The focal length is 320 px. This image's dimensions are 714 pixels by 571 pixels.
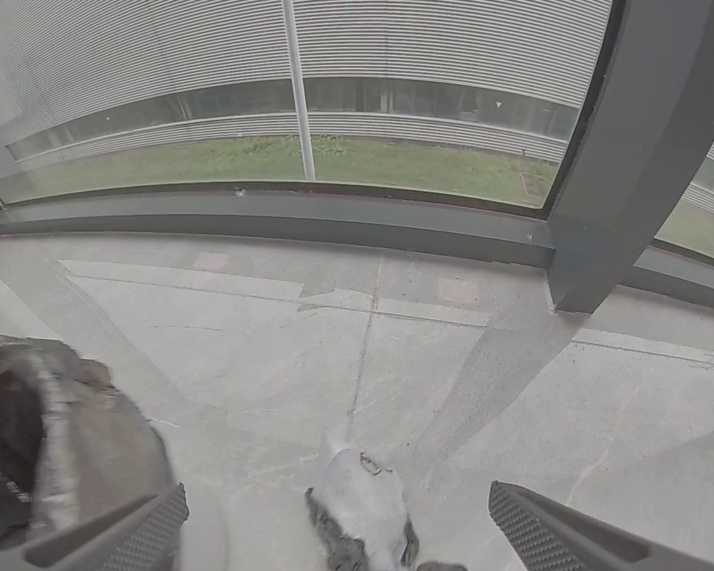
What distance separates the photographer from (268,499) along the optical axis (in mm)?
280

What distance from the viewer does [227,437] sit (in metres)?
0.322

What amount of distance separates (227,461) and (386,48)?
52.6 cm

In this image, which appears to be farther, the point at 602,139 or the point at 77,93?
the point at 77,93

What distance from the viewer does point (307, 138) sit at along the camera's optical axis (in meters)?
0.483

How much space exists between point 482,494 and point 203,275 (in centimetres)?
48.6

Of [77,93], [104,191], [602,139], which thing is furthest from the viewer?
[104,191]

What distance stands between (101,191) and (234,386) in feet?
1.937

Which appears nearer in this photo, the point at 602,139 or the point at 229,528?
the point at 229,528

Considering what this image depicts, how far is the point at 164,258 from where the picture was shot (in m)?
0.517

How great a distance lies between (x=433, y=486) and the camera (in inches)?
11.44

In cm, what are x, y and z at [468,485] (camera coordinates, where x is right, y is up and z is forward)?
(11.9, -20.3, 29.0)

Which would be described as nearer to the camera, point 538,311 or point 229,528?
point 229,528

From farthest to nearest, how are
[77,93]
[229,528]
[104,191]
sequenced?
[104,191] > [77,93] > [229,528]

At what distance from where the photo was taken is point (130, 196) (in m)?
0.582

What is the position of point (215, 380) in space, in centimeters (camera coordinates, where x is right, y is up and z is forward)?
(-17.5, -11.6, 36.8)

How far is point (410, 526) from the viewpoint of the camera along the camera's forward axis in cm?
24.1

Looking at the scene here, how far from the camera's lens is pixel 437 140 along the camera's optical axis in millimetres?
453

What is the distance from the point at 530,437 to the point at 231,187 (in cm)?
59.5

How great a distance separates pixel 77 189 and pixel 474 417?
0.917 metres

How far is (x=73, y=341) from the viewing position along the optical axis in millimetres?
404

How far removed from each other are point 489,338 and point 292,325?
0.852 feet

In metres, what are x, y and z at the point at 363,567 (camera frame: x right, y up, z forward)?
(0.008, -0.204, 0.185)
